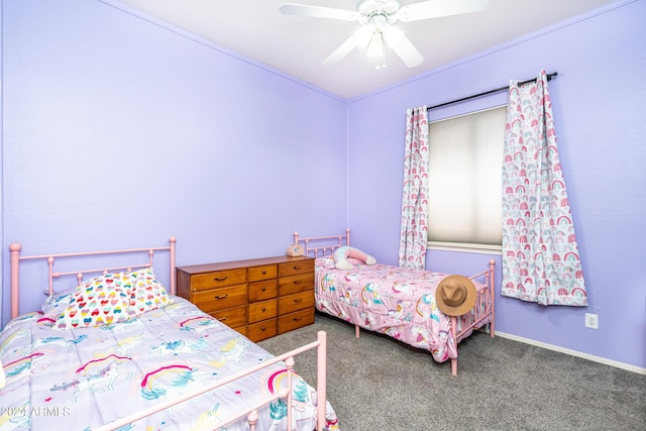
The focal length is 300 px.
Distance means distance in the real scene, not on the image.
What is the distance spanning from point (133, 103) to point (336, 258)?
2436mm

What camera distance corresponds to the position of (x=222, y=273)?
2.60m

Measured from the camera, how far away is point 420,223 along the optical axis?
3.44m

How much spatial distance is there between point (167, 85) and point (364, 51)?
6.17 feet

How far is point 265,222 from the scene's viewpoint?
3.37 m

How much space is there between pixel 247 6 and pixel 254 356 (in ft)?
8.23

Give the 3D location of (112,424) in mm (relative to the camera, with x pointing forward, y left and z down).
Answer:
(706, 491, 488)

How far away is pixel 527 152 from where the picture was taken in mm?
2730

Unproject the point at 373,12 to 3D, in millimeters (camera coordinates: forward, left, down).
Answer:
(1909, -322, -1282)

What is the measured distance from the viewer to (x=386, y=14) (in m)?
1.93

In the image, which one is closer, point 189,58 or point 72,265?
point 72,265

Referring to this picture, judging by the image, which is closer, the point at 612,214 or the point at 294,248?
the point at 612,214

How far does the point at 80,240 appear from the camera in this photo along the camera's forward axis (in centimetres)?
222

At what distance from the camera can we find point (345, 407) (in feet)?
6.18

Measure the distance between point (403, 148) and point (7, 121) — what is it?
3.53m

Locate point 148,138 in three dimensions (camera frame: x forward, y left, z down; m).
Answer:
(2.54, 1.46, -0.65)

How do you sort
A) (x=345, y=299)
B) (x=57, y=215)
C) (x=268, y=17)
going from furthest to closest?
(x=345, y=299)
(x=268, y=17)
(x=57, y=215)

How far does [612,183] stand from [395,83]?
7.87 feet

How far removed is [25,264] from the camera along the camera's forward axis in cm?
203

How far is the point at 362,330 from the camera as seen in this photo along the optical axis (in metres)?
3.17

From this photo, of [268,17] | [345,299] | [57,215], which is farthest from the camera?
[345,299]

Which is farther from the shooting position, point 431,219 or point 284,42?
point 431,219

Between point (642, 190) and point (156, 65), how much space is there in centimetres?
401
